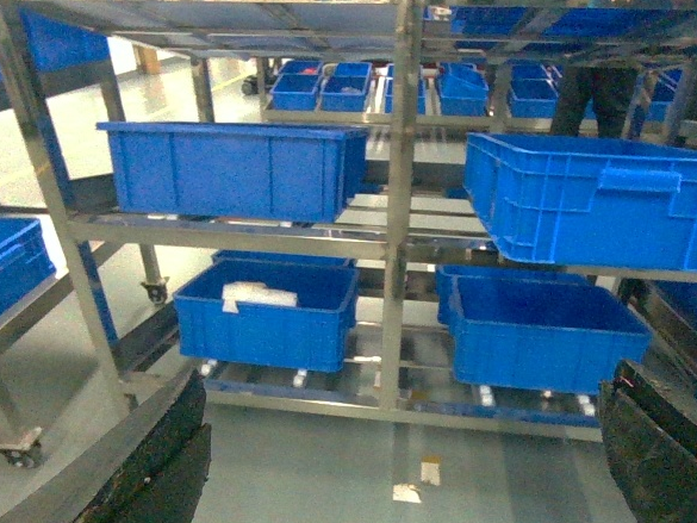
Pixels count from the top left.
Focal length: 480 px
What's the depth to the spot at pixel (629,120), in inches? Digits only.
53.4

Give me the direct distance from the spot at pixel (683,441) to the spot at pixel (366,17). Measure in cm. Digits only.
88.6

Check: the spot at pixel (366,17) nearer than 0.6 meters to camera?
No.

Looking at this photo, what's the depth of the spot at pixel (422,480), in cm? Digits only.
120.0

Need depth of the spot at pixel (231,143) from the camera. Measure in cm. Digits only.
89.3

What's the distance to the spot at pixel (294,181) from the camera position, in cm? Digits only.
90.1

